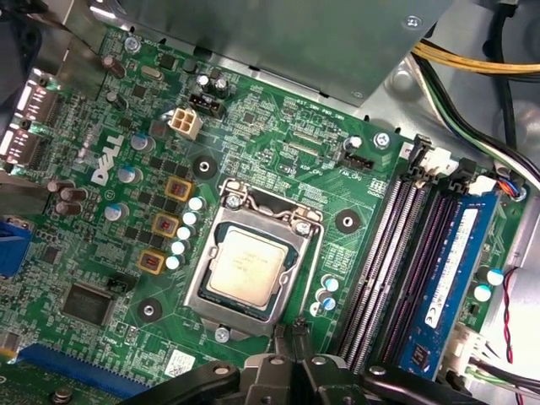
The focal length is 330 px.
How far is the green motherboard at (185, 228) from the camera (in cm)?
16.3
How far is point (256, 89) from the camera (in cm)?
16.6
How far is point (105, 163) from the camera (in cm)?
16.5
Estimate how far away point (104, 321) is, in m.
0.161
